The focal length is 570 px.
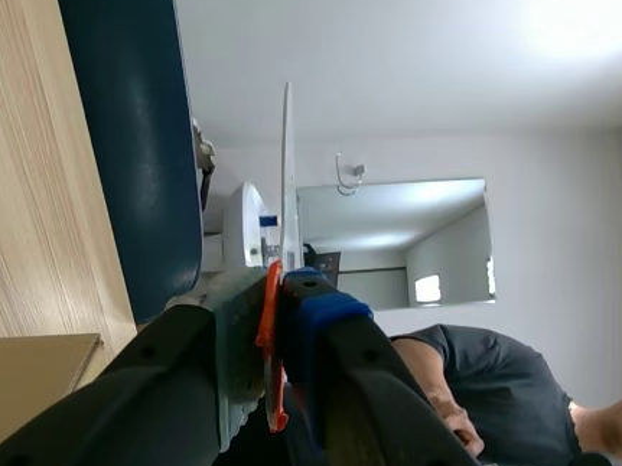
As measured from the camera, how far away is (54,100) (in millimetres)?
449

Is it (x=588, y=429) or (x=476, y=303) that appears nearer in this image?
(x=588, y=429)

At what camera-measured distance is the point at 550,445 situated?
40.35 inches

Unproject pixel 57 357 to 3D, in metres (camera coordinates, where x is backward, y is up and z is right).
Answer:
(-0.209, -0.046, -0.094)

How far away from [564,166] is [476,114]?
56.8 cm

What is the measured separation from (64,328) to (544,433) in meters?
0.935

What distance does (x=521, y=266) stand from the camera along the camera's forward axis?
267.2 centimetres

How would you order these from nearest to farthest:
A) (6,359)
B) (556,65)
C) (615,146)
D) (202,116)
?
(6,359) < (556,65) < (202,116) < (615,146)

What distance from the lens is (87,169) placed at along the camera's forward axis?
50.6 cm

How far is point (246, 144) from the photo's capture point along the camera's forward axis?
9.320 feet

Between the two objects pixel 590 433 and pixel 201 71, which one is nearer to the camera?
pixel 590 433

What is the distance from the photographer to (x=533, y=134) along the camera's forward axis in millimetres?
2764

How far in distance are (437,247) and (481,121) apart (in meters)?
0.823

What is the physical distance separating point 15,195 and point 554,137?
2.793 metres

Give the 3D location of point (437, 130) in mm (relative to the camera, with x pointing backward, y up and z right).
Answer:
(-2713, 486, 606)

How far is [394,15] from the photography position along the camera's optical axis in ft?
5.797

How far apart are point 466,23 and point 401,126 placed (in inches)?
33.87

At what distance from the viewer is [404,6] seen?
1724mm

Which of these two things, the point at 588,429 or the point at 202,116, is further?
the point at 202,116

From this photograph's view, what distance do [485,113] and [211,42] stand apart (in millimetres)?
1274

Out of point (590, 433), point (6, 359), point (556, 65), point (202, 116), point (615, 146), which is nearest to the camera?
point (6, 359)

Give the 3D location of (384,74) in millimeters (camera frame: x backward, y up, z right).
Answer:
(-2148, 591, 276)

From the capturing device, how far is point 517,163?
9.017 feet
